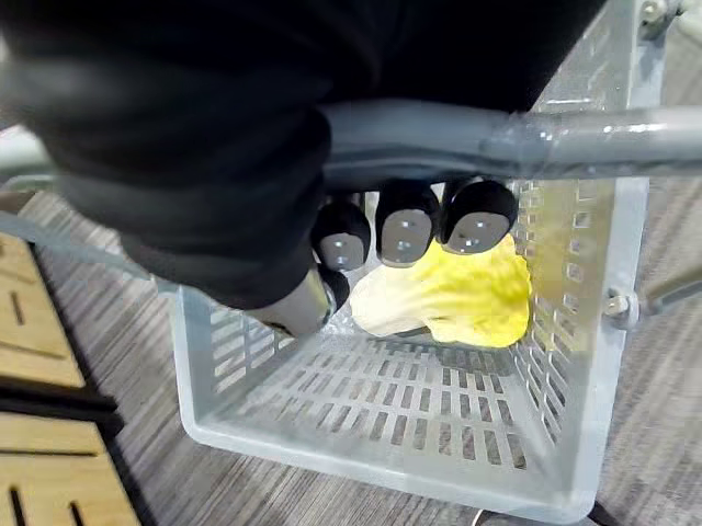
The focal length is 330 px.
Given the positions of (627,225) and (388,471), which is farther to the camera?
(388,471)

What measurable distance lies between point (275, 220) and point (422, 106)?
0.04m

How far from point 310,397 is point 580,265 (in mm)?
223

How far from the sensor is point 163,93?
0.04 meters

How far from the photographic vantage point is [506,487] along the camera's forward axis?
0.21 metres

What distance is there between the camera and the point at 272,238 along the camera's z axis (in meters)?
0.06

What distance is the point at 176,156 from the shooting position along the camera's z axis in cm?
4.7

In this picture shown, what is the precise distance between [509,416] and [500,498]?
74 mm

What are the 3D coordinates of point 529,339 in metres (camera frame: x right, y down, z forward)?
(0.157, 0.053, 0.278)

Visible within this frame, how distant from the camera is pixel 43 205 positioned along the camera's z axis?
1.42m

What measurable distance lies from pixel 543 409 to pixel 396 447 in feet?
0.36

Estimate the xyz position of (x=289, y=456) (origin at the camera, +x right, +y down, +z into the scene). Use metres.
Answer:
(-0.039, 0.132, 0.241)

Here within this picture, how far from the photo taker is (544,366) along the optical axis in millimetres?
240

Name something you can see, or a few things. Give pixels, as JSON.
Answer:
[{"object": "pale yellow cabbage", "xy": [450, 301]}]

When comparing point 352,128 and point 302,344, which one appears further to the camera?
point 302,344

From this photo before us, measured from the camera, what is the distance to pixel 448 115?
0.215 ft

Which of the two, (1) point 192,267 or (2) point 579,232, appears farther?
(2) point 579,232

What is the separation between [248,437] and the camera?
0.25 m
